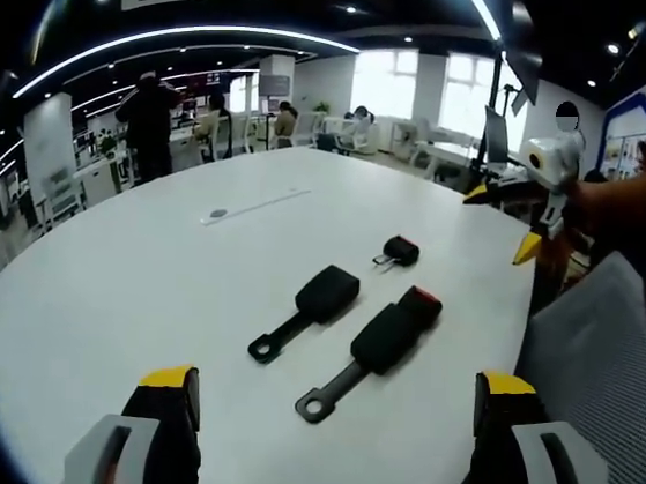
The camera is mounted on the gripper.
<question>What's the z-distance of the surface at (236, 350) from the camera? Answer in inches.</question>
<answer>9.1 in.</answer>
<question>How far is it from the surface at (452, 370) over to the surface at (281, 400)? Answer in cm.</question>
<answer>18.3 cm.</answer>
